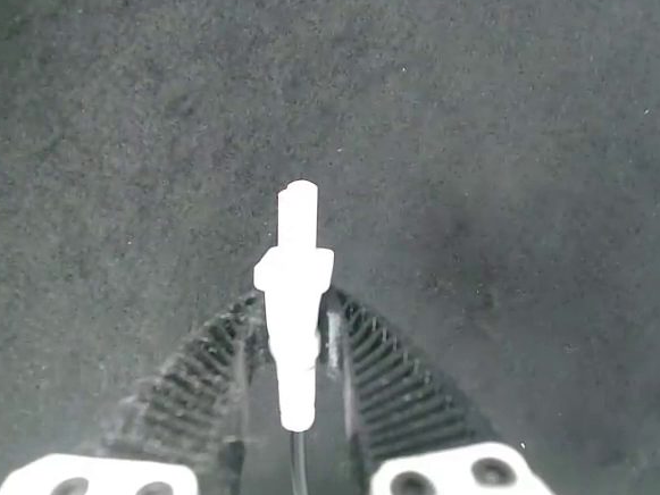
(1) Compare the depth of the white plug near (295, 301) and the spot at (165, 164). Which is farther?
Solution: the spot at (165, 164)
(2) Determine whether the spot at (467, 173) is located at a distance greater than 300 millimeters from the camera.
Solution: no
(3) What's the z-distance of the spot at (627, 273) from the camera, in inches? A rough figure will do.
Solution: about 9 inches
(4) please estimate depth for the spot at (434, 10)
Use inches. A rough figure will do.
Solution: about 8 inches
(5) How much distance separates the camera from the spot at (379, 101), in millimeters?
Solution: about 215 millimeters
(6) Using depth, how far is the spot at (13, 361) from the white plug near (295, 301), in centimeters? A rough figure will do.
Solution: about 15 centimeters
